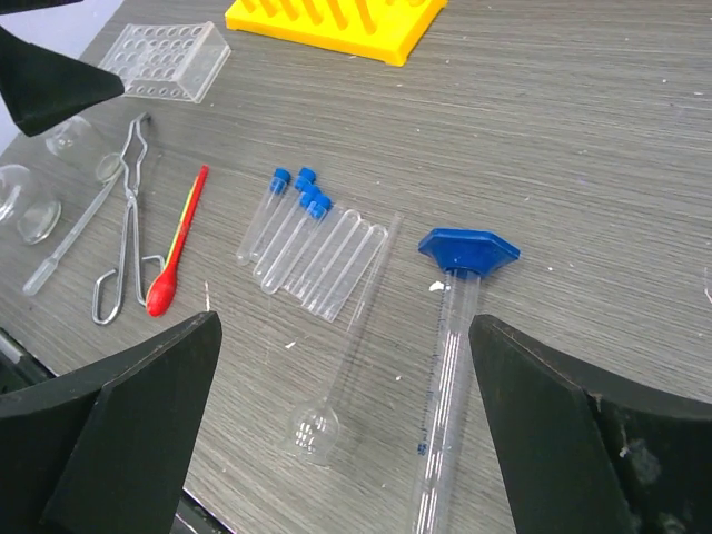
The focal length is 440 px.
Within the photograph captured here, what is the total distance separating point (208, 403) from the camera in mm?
303

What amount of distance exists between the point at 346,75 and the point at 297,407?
0.941 feet

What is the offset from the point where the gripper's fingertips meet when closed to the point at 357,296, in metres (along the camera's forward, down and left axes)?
(0.148, -0.001, -0.007)

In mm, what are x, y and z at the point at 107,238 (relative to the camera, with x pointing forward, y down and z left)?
(411, -32, 230)

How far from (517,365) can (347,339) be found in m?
0.185

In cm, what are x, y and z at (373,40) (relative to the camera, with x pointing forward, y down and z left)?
(37.5, -20.0, -2.0)

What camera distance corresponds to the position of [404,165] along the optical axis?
0.328 metres

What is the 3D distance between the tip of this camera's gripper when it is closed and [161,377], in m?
0.062

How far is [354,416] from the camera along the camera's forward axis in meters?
0.265

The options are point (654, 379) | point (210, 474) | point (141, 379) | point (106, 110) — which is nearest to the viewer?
point (141, 379)

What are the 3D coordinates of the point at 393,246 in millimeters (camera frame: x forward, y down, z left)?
(303, -18, -30)

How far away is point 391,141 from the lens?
34.1 centimetres

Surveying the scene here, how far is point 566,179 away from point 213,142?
0.309 m

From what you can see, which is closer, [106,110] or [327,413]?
[327,413]

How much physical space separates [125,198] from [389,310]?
11.83 inches

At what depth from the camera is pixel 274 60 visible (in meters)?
0.434

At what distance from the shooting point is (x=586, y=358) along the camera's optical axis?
235 mm

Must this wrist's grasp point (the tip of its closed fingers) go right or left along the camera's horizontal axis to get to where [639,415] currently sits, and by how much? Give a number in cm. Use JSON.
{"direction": "right", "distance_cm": 4.5}

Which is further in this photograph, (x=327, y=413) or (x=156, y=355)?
(x=327, y=413)

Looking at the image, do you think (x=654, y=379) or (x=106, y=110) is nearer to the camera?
(x=654, y=379)

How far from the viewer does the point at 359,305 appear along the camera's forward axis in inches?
11.58

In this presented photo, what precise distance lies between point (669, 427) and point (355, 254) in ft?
0.845

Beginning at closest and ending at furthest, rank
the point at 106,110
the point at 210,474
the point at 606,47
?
the point at 210,474 → the point at 606,47 → the point at 106,110

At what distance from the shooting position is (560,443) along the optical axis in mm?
88

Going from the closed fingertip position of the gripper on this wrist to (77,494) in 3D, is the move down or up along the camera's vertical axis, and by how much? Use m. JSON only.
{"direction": "down", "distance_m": 0.020}

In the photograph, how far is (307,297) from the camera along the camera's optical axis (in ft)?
1.007
